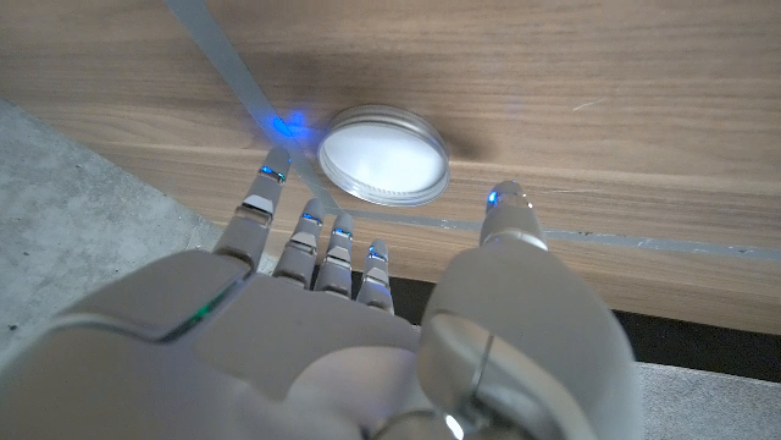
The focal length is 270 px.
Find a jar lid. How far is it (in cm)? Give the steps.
Pixel: (381, 155)
Edges: (323, 140), (448, 171)
Span in pixels = √((448 - 323)² + (171 - 140)²) = 129 px
True span ≈ 7.9 cm
Depth = focal length × true span / span in pixels = 270 × 7.9 / 129 = 16.5 cm
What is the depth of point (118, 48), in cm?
14.3
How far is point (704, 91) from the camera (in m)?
0.106
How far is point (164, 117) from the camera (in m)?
0.191
